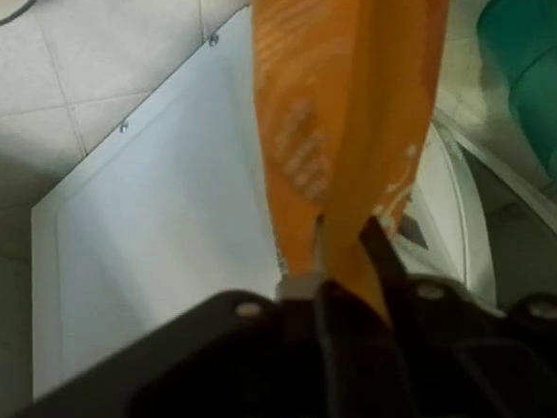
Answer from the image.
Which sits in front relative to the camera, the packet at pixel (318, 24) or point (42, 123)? The packet at pixel (318, 24) is closest.
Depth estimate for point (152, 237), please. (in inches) The camera is 17.6 inches from point (152, 237).
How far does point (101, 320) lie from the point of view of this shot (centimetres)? 45.6 centimetres.
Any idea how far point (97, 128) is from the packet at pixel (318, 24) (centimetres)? Roughly 42.8 centimetres.
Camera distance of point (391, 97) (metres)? The camera is 0.146 metres from point (391, 97).
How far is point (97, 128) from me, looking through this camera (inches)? 21.4 inches, roughly.
